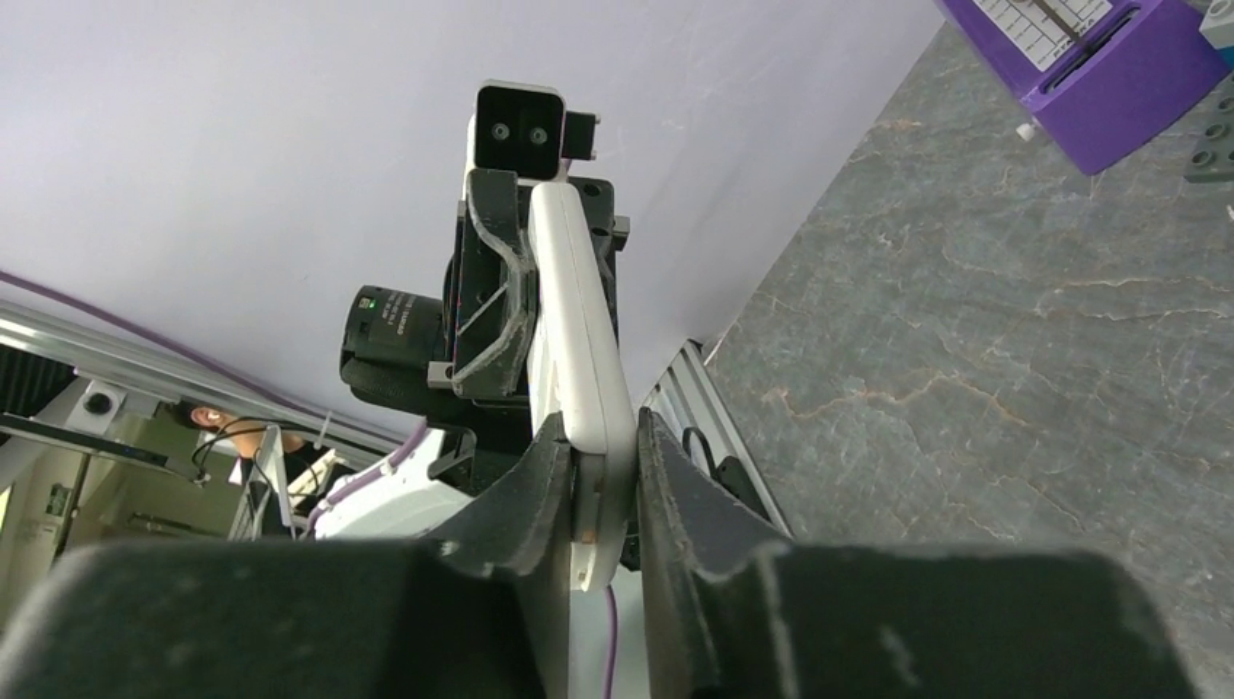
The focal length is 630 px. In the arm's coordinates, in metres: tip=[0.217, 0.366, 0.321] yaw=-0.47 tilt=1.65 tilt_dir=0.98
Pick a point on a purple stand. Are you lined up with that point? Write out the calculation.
Purple stand: pixel (1103, 105)
Going straight down, the gripper lands at: (1223, 690)
Gap right in the image: about 0.137 m (measured parallel to the ground, though from here the point appears left of the landing spot)
Gap up in the image: about 0.274 m
Image right, in the arm's axes = (cos(yaw), sin(yaw)) = (cos(-0.47), sin(-0.47)) = (0.892, -0.453)
Image up, in the arm's axes = (-sin(yaw), cos(yaw)) = (0.453, 0.892)
Move = gap right * image right + gap up * image up = 0.137 * (0.892, -0.453) + 0.274 * (0.453, 0.892) = (0.246, 0.182) m
Target = tip + move = (0.217, 0.366) + (0.246, 0.182) = (0.463, 0.548) m
Distance to move = sqrt(0.246^2 + 0.182^2) = 0.306 m
Lined up (within 0.02 m)? 0.306 >= 0.02, so no
